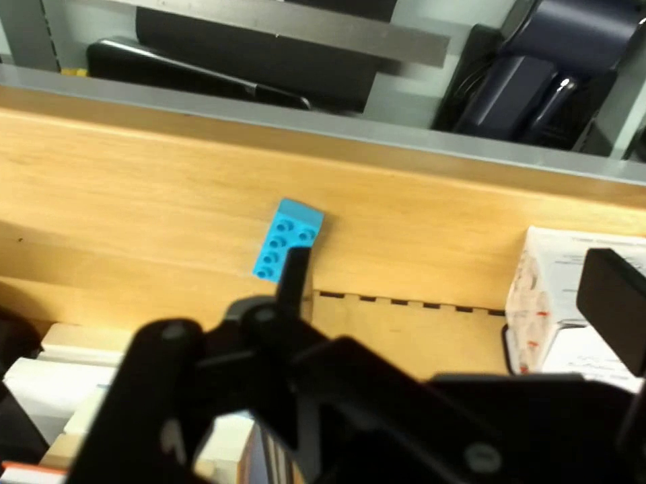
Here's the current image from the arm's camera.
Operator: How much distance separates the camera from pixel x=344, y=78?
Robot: The depth is 45 cm.
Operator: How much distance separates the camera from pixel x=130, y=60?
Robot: The depth is 47 cm.
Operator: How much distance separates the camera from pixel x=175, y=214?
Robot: The depth is 43 cm.
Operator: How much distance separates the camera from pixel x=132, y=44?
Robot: The depth is 47 cm.
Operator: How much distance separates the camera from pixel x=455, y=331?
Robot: The depth is 44 cm.
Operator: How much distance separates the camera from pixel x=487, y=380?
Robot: The depth is 9 cm.
